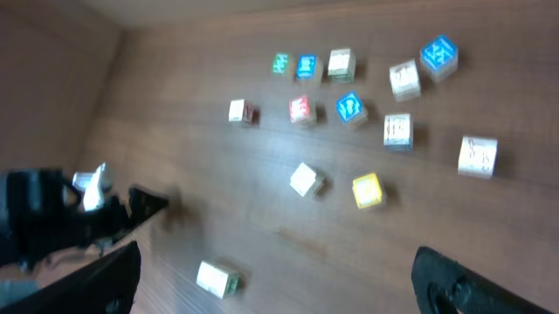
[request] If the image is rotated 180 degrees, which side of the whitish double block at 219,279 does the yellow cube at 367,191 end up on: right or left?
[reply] left
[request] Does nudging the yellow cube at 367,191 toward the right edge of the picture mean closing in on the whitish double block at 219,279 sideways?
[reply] no
